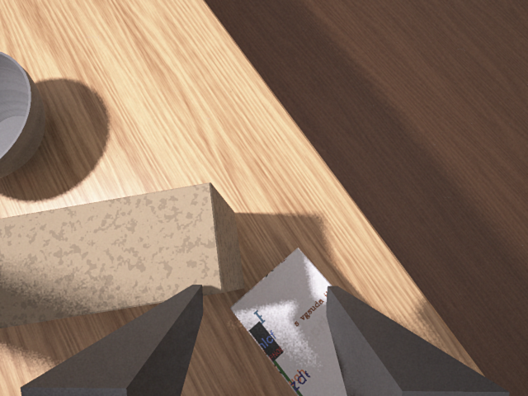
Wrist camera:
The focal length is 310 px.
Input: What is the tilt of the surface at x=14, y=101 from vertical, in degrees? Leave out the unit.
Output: 45
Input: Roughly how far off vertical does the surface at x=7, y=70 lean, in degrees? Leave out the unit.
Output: 25
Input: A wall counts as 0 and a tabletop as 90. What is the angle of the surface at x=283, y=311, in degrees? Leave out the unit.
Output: 90
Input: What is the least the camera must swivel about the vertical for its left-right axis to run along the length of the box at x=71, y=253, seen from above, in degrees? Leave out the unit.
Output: 9
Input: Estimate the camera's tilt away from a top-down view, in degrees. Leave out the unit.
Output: 15
